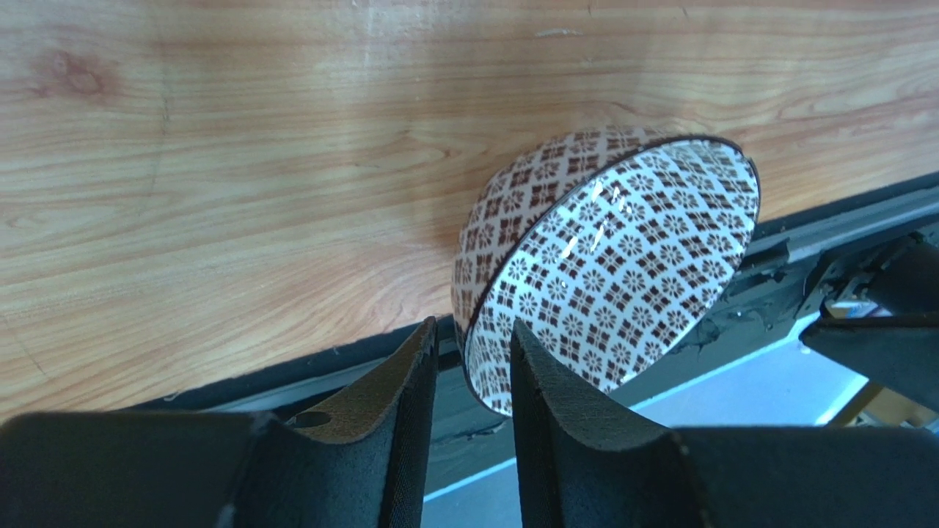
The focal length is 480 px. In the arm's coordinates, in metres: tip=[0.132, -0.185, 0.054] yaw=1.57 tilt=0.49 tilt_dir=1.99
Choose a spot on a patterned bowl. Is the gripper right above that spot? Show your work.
Patterned bowl: at (663, 224)
Going straight down, the gripper lands at: (417, 242)
Error right in the image ≈ 0.085 m
Error up in the image ≈ 0.009 m
Image right, in the arm's axes = (cos(yaw), sin(yaw)) = (cos(1.57), sin(1.57)) = (0.001, 1.000)
Image up, in the arm's axes = (-sin(yaw), cos(yaw)) = (-1.000, 0.001)
Move = error right · image right + error up · image up = 0.085 · (0.001, 1.000) + 0.009 · (-1.000, 0.001) = (-0.009, 0.085) m
New position = tip + move = (0.132, -0.185) + (-0.009, 0.085) = (0.123, -0.100) m
Distance to move = √((-0.009)² + 0.085²) = 0.085 m
Lined up (within 0.02 m)? 0.085 ≥ 0.02, so no
